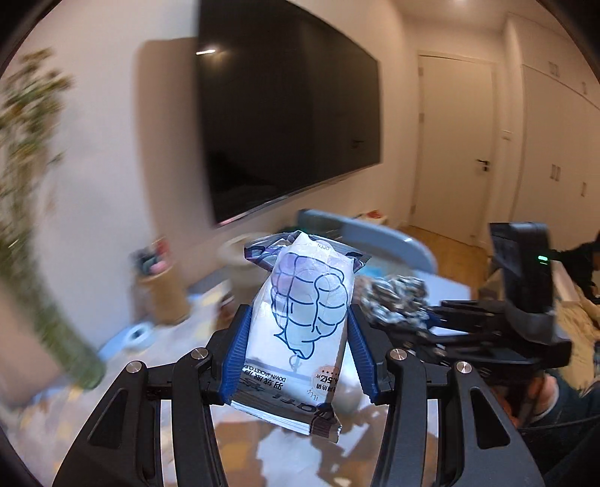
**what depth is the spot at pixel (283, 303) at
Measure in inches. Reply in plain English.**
Looking through the camera, the spot at pixel (283, 303) is about 4.1 inches away.

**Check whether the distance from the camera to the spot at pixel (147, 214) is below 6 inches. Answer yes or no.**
No.

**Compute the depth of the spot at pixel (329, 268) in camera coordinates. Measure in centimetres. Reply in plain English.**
The distance from the camera to the spot at pixel (329, 268) is 11.9 centimetres.

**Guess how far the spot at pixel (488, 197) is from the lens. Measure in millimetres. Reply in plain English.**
The spot at pixel (488, 197) is at a depth of 1799 millimetres.

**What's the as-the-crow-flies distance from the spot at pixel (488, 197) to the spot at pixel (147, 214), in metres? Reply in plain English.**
The spot at pixel (147, 214) lies at a distance from the spot at pixel (488, 197) of about 2.786 metres.

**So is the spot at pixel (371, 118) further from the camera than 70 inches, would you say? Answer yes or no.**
No.

